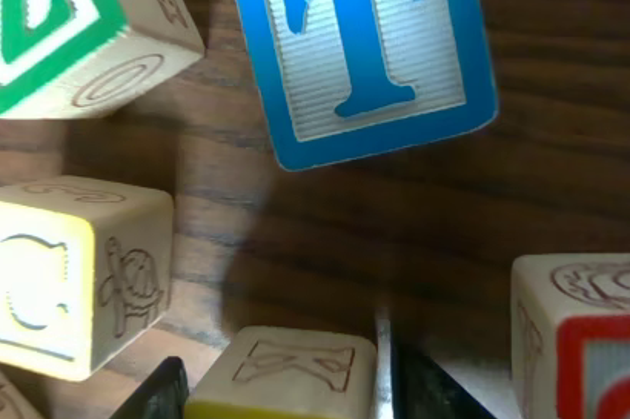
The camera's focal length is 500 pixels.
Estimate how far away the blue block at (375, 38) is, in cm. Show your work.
Actual size ≈ 3.0 cm
Edges: (253, 64), (481, 16)
Size in pixels = √((481 − 253)² + (64 − 16)²) = 233 px
Depth = focal length × actual size ÷ size in pixels = 500 × 3.0 ÷ 233 = 6.4 cm
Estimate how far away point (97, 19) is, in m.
0.075
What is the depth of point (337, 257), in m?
0.103
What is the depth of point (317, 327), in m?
0.106
